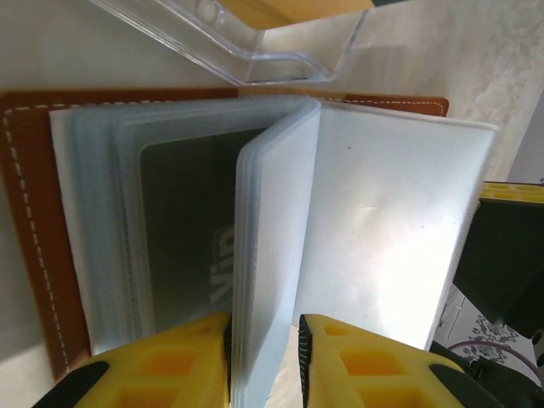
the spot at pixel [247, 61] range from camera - 10 cm
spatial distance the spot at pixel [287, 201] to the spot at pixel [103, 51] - 6 cm
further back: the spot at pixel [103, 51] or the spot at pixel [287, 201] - the spot at pixel [287, 201]
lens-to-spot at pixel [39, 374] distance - 9 cm
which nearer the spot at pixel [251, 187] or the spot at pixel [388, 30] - the spot at pixel [251, 187]
